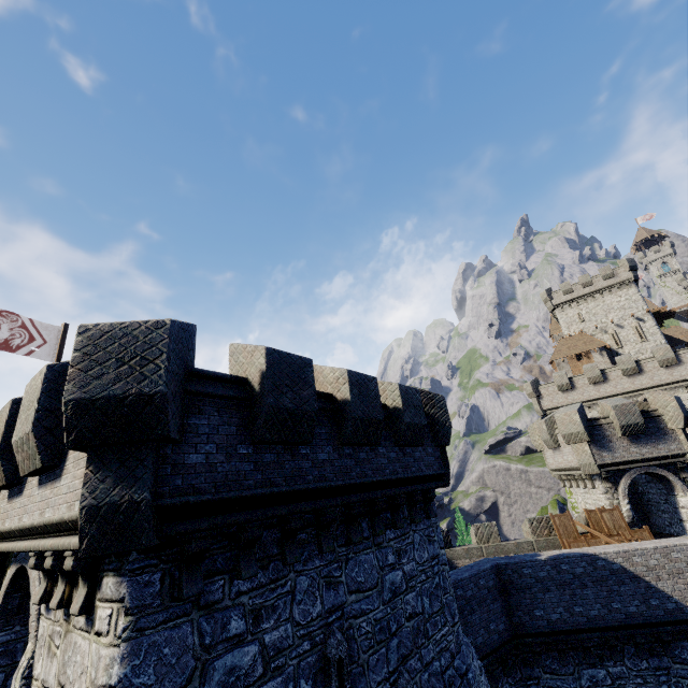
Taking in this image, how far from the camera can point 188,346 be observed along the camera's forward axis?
6039 mm

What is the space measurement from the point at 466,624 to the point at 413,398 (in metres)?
9.56

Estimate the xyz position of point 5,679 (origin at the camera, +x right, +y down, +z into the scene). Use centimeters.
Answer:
(-740, 735, 753)

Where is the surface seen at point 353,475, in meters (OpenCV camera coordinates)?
(0.22, 3.15, 8.22)

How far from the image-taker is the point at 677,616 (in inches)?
540

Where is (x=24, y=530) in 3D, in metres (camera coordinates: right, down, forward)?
(-5.94, 3.47, 6.39)

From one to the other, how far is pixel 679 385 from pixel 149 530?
4452cm

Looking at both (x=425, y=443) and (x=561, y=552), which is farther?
(x=561, y=552)

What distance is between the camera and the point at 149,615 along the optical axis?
186 inches

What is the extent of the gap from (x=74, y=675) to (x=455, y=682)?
9.25 meters

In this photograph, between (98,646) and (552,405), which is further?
(552,405)

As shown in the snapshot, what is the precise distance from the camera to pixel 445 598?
1030 cm

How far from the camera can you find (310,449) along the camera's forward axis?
7.42 metres

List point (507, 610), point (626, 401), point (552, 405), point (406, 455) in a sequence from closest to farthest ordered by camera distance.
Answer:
point (406, 455) < point (507, 610) < point (626, 401) < point (552, 405)

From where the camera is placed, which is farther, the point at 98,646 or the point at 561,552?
the point at 561,552

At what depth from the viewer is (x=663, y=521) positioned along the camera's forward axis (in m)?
20.7

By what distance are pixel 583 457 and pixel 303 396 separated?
20.5 metres

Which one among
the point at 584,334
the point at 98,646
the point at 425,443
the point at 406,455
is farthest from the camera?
the point at 584,334

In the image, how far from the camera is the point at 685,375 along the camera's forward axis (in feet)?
107

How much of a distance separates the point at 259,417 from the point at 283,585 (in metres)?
3.17

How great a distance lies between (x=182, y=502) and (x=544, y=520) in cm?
2102

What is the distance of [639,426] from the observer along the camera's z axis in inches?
774

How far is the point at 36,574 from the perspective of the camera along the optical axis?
6680 millimetres
